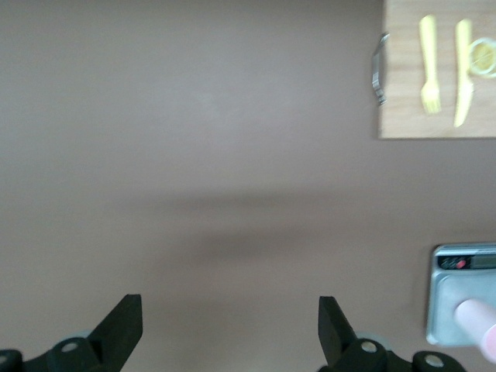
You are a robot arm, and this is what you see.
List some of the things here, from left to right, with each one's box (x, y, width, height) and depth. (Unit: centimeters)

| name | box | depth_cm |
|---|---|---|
| wooden tray | [379, 0, 117, 139] | 53.2 |
| yellow fork | [419, 15, 22, 99] | 52.4 |
| silver kitchen scale | [427, 243, 69, 103] | 55.9 |
| yellow knife | [454, 19, 20, 108] | 51.1 |

